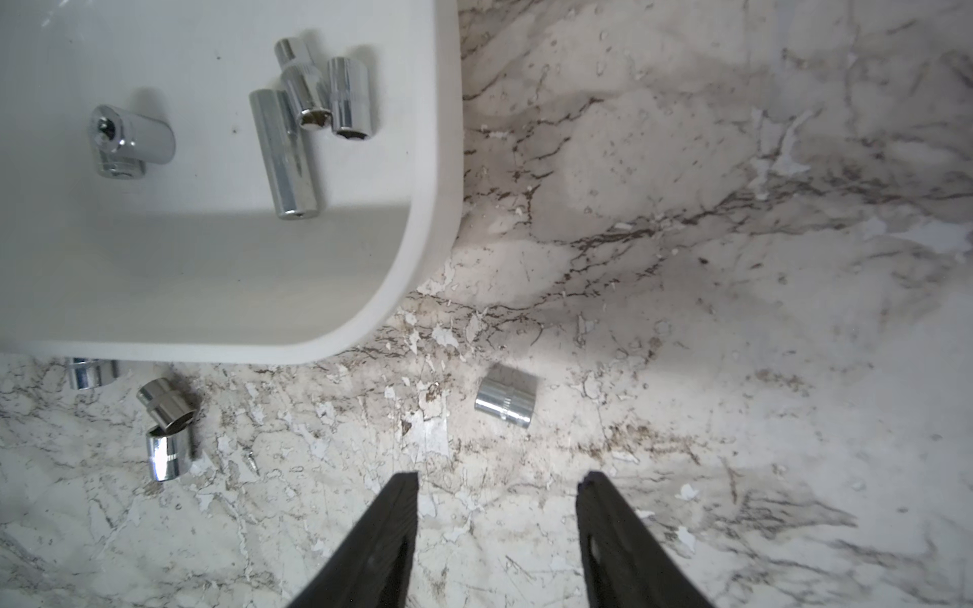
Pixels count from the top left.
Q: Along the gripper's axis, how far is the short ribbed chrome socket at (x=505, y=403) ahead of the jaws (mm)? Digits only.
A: 46
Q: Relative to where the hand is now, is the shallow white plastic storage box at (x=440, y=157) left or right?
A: left
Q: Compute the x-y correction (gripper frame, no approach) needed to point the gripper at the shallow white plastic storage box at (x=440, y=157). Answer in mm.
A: left: 12 and up: 80
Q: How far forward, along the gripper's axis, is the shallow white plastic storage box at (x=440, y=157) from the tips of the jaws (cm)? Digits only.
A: 2.2
